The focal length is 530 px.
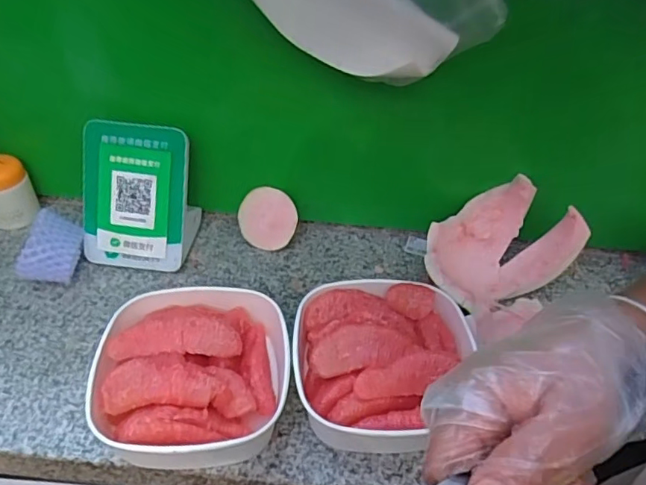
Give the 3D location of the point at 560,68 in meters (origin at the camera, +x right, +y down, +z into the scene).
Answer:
(0.241, -0.177, 0.540)

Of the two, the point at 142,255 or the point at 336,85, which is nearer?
the point at 336,85

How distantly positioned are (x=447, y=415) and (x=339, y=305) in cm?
28.8

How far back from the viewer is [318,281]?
610mm

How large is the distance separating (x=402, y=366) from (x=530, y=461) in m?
0.246

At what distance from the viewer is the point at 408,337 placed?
485mm

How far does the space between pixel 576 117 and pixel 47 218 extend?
1.975ft

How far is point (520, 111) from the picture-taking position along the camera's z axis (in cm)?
59.0

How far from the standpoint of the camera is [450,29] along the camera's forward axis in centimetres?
46.3

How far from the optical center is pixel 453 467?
0.219 metres

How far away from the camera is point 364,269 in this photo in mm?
629

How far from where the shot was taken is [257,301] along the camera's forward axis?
526 millimetres

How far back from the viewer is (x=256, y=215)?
0.634 meters

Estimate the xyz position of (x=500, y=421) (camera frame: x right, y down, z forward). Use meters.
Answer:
(0.075, 0.075, 0.224)

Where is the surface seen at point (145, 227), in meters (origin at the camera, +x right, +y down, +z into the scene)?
(-0.196, -0.016, 0.589)

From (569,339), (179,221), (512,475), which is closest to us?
(512,475)

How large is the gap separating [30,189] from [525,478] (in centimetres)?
61.9

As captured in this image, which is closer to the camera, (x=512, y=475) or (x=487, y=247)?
(x=512, y=475)

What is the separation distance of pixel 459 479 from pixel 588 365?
0.236 feet

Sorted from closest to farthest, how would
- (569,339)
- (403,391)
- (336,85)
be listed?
(569,339) < (403,391) < (336,85)

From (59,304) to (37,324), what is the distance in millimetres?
31

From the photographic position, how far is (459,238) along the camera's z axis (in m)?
0.606

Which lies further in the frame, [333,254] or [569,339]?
[333,254]
